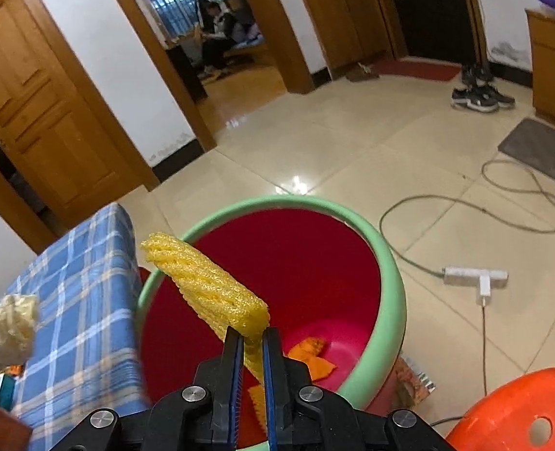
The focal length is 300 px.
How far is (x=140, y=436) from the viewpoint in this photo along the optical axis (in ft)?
0.187

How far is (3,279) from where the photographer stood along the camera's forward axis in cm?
140.0

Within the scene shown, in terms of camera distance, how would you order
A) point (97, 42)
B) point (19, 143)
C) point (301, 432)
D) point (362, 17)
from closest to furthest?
point (301, 432) → point (97, 42) → point (19, 143) → point (362, 17)

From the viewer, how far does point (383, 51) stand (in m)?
2.222

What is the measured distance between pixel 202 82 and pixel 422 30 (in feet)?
9.728

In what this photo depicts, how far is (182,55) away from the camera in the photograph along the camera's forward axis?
10.718 ft

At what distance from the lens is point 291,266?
1.106 feet

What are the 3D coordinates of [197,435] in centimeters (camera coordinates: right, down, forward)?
(-1.9, 5.2, 6.0)

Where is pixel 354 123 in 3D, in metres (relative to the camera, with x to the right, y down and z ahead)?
(0.418, -0.558, 1.531)

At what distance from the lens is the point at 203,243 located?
311mm

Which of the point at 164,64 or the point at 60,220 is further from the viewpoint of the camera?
the point at 60,220

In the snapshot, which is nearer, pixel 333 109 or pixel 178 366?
pixel 178 366

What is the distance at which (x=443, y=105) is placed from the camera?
1397mm

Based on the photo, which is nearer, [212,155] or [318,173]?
[318,173]

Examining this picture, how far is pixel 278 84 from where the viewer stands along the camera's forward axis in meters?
2.575

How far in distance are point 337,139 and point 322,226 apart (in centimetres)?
127.9

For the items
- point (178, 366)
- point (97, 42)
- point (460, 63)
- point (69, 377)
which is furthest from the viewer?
point (460, 63)

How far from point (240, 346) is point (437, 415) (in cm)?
63.2

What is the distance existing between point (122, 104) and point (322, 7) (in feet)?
5.154

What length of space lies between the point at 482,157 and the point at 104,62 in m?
1.942

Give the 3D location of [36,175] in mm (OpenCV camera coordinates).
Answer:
(-1732, -426, 1647)

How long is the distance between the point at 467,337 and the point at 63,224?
8.379 ft

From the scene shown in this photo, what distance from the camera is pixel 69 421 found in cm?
15.9
